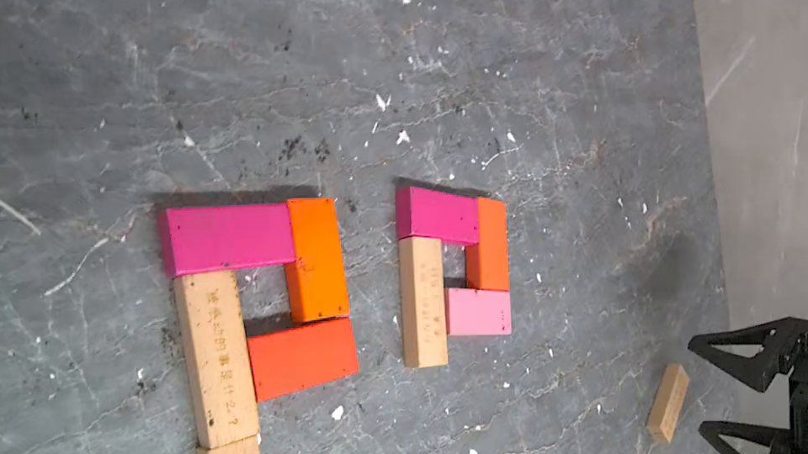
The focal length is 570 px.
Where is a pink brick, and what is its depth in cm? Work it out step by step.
Location: (218, 239)
Edges: (163, 243), (292, 230)
Span in pixels = sqrt((292 - 163)^2 + (243 - 230)^2) = 130 px
True span: about 6.0 cm
Depth = focal length * true span / span in pixels = 570 * 6.0 / 130 = 26.3 cm
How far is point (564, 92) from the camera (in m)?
0.482
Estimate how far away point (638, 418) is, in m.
0.519
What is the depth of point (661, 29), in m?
0.620
